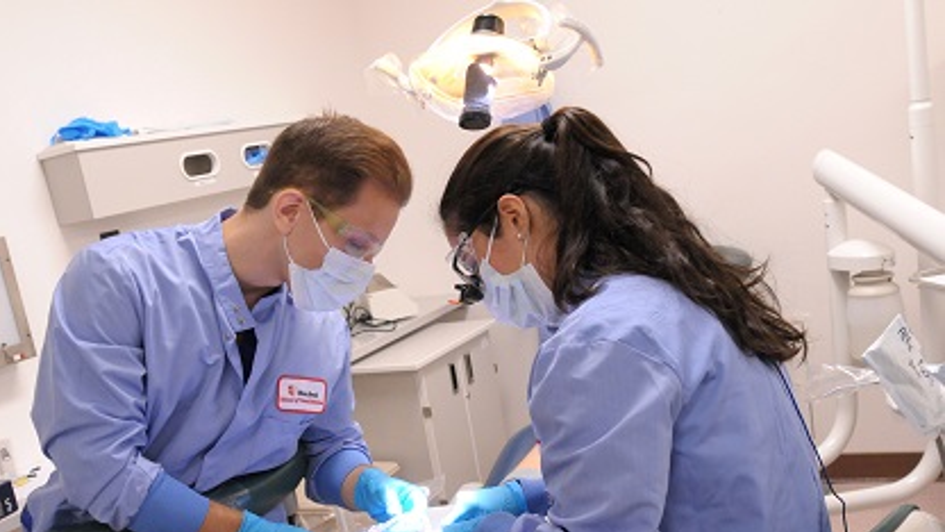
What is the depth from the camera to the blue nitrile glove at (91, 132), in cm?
256.4
